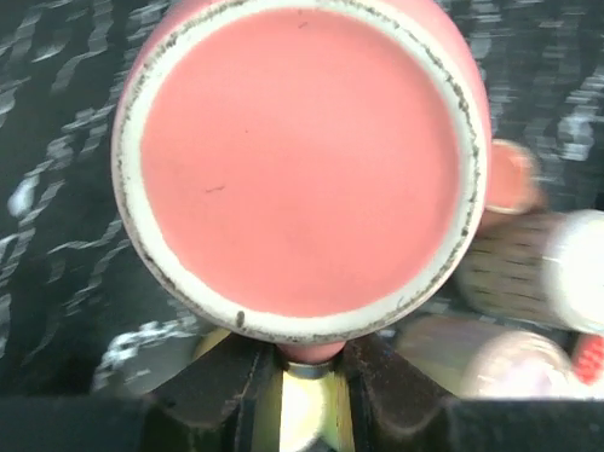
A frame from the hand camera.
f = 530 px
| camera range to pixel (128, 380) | 375 millimetres |
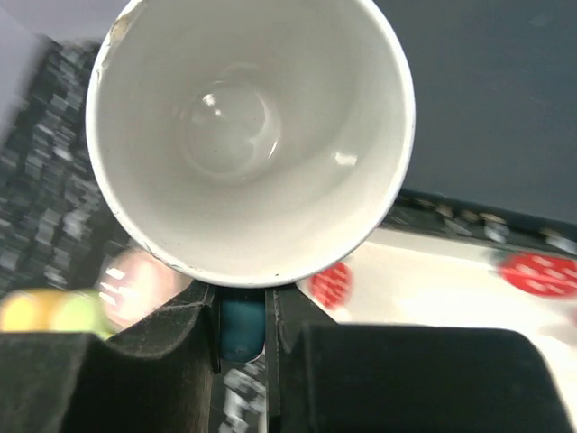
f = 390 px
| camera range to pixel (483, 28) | 433 millimetres |
